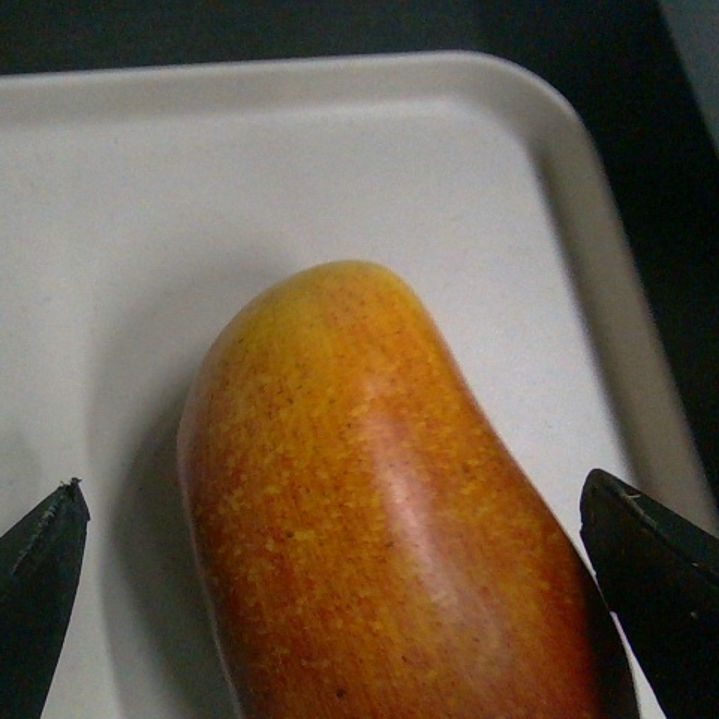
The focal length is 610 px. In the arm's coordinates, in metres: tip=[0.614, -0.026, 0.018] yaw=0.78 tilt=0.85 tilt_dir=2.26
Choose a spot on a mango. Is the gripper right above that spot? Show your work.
Mango: pixel (382, 511)
Going straight down, the gripper lands at: (330, 508)
Gap right in the picture ≈ 0.004 m
Gap up in the picture ≈ -0.002 m
Picture right, in the arm's axes = (cos(yaw), sin(yaw)) = (cos(0.78), sin(0.78)) = (0.711, 0.703)
Picture up, in the arm's axes = (-sin(yaw), cos(yaw)) = (-0.703, 0.711)
Move = gap right * picture right + gap up * picture up = 0.004 * (0.711, 0.703) + (-0.002) * (-0.703, 0.711) = (0.004, 0.001) m
Goal = tip + move = (0.614, -0.026) + (0.004, 0.001) = (0.618, -0.025) m
Length of the move = sqrt(0.004^2 + 0.001^2) = 0.004 m
Lined up (within 0.02 m)? 0.004 < 0.02, so yes
